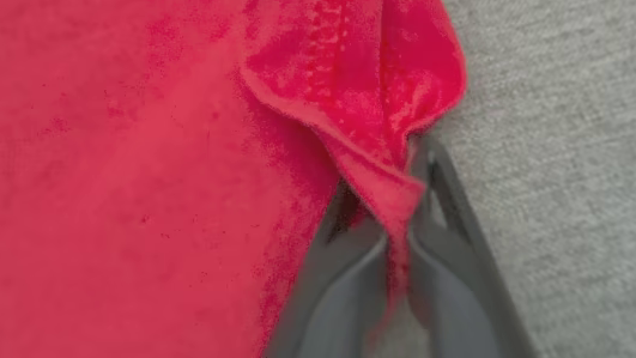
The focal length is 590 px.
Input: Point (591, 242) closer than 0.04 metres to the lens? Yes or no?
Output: No.
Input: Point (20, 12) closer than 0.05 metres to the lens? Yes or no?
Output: No.
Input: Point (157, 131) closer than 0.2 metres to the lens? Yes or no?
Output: Yes.
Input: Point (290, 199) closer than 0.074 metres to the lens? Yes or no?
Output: No.
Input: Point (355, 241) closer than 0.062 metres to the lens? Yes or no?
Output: No.
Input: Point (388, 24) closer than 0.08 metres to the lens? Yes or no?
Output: No.
